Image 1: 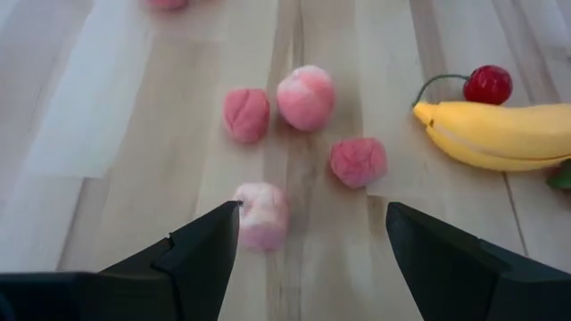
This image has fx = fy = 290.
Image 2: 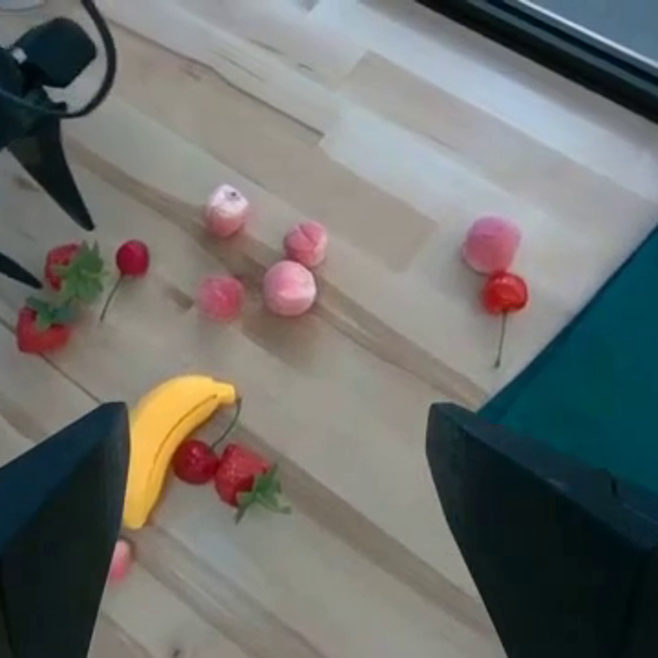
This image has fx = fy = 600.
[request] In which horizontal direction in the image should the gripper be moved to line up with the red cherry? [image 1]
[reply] Right
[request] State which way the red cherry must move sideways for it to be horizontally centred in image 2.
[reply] Right
